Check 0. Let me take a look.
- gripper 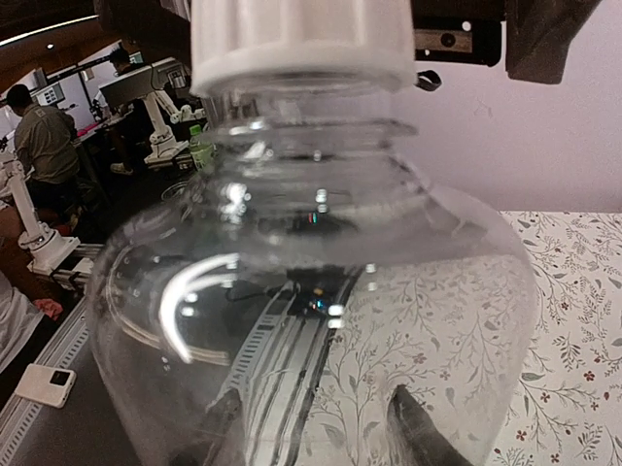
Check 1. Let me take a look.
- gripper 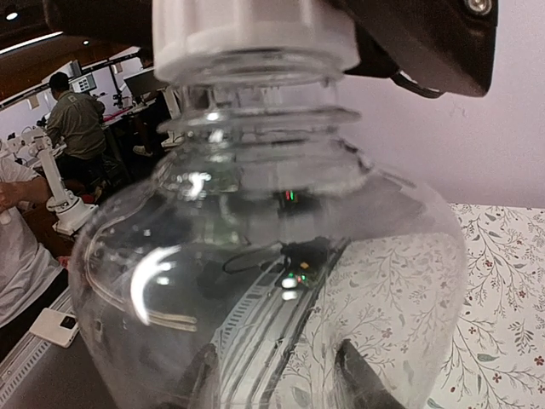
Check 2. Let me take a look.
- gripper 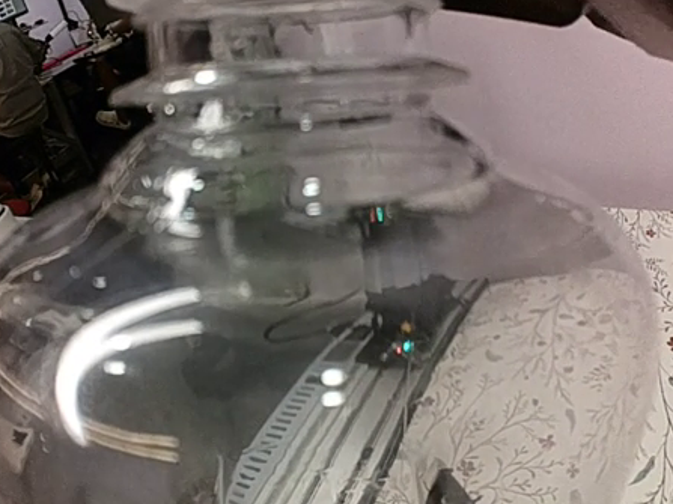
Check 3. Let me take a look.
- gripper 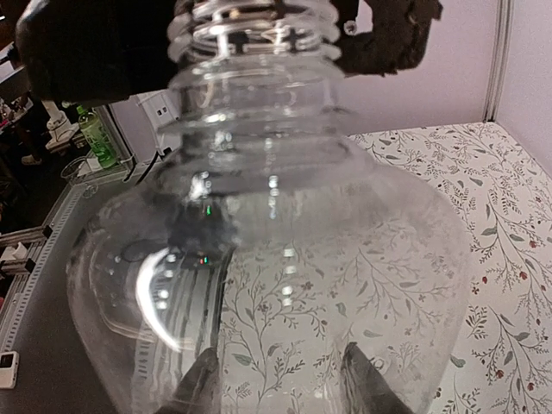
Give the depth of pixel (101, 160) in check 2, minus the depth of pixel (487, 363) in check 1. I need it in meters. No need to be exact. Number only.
3.0
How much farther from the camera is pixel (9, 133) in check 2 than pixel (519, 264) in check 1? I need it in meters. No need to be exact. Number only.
1.8
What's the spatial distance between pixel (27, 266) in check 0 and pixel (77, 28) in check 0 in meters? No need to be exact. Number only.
4.4
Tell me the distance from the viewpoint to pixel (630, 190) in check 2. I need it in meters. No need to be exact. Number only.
0.6
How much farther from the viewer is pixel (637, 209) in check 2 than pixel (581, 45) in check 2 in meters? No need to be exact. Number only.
0.1
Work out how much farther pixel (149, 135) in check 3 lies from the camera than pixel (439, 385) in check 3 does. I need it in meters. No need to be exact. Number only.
0.4
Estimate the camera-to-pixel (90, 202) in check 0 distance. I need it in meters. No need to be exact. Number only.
2.7
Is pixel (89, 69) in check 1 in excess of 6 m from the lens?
no
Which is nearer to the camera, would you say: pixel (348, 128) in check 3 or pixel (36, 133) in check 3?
pixel (348, 128) in check 3
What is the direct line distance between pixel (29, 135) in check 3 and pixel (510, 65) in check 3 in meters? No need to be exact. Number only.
4.0
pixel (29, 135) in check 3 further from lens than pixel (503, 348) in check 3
yes
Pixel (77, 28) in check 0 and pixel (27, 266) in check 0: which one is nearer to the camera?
pixel (27, 266) in check 0
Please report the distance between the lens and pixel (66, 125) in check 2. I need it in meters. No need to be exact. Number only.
2.9
